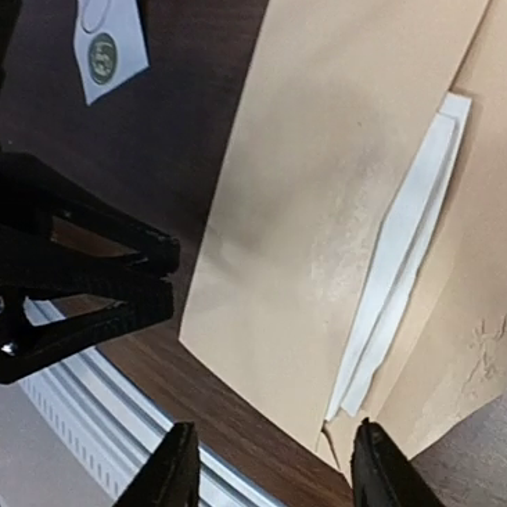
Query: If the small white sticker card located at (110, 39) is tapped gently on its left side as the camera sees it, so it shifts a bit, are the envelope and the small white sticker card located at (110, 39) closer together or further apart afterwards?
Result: closer together
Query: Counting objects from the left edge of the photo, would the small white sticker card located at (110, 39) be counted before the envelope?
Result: yes
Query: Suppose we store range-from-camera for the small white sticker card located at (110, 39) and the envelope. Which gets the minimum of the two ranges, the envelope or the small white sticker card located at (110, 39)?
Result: the envelope
